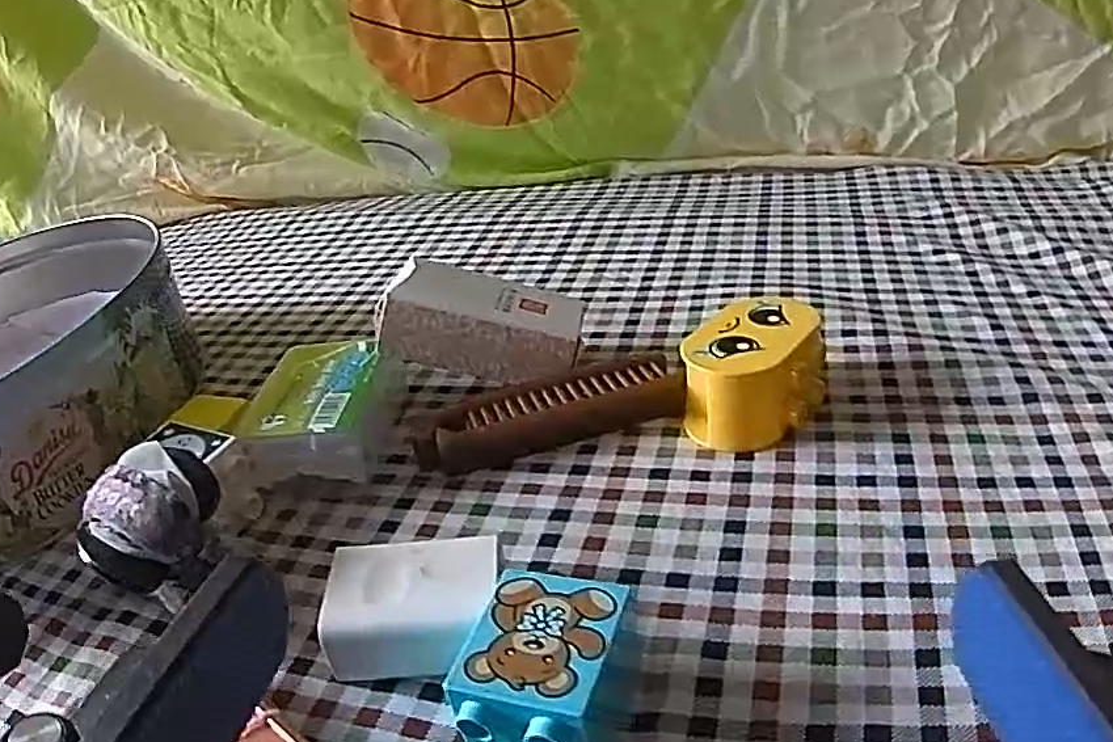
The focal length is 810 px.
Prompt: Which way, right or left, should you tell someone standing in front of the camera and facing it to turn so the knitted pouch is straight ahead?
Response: right

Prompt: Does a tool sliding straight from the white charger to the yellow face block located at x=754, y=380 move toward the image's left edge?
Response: no

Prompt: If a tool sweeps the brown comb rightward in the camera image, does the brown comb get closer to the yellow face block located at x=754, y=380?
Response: yes

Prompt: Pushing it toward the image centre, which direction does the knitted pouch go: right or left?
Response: right

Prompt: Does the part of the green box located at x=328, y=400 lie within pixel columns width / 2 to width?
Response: no

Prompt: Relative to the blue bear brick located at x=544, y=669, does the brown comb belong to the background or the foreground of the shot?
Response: the background

